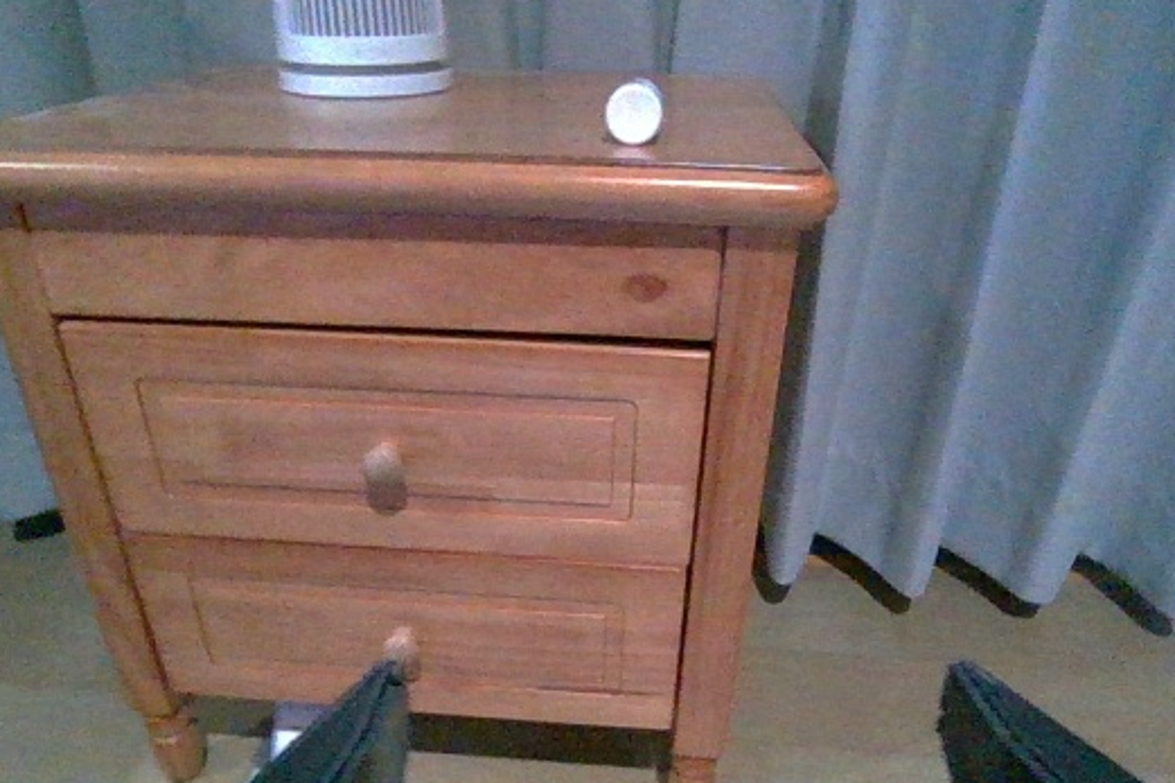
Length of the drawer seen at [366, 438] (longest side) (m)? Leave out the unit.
0.380

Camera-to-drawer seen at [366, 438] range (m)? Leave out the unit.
0.548

